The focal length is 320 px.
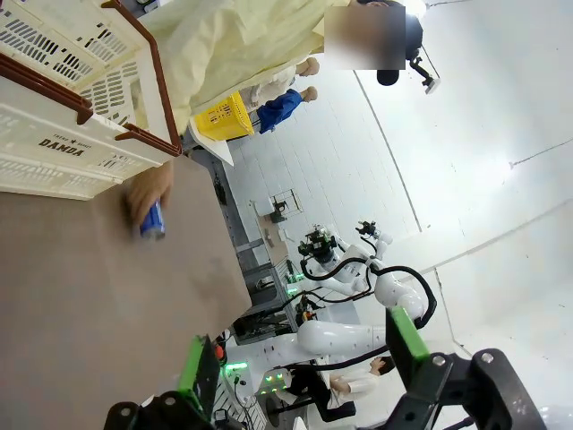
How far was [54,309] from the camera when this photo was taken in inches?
15.02

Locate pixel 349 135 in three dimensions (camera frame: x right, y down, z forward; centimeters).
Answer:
(70.4, -90.0, 327.0)

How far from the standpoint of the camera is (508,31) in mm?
2639

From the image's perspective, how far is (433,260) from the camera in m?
3.149

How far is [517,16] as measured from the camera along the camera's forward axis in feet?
8.370

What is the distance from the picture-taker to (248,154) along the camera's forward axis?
11.482ft

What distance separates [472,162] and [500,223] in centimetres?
73.0

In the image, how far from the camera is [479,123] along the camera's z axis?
2919 mm

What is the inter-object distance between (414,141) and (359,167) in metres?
0.649

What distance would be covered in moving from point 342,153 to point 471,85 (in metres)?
1.665

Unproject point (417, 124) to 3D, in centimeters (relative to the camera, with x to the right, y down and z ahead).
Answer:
(141.7, -101.4, 310.1)

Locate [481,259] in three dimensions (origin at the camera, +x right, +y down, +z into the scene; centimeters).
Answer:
(213.0, 40.1, 302.0)

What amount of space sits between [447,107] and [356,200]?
4.664ft

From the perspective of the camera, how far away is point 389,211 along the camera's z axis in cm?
321.8

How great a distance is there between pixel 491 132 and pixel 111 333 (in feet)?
12.072

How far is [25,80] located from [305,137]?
3.311m

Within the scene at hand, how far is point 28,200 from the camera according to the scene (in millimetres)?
379

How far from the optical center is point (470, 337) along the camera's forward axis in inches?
117.40
